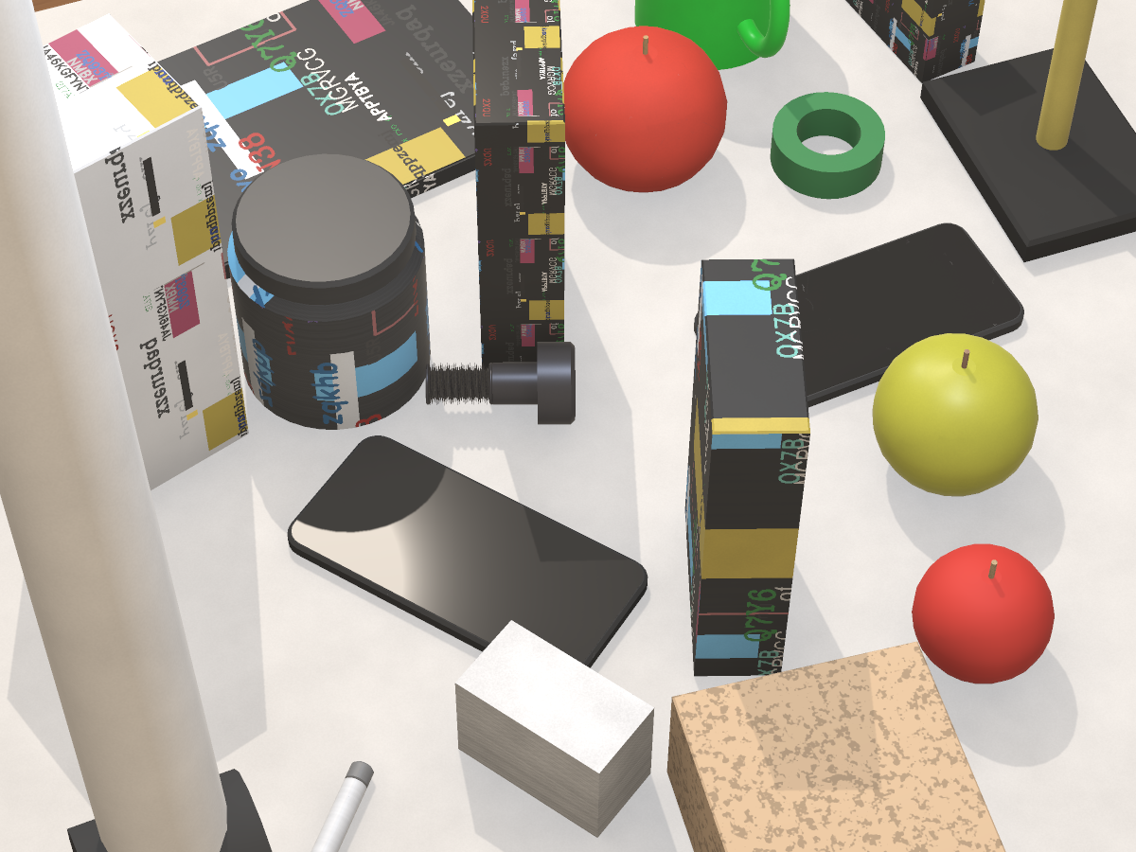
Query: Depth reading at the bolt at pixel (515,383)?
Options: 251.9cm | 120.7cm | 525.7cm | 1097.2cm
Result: 120.7cm
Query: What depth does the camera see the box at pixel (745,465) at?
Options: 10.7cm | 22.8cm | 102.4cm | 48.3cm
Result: 102.4cm
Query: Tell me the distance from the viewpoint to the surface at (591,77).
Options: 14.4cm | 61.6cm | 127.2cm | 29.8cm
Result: 127.2cm
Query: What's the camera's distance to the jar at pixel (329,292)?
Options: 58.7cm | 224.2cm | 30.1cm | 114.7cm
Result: 114.7cm
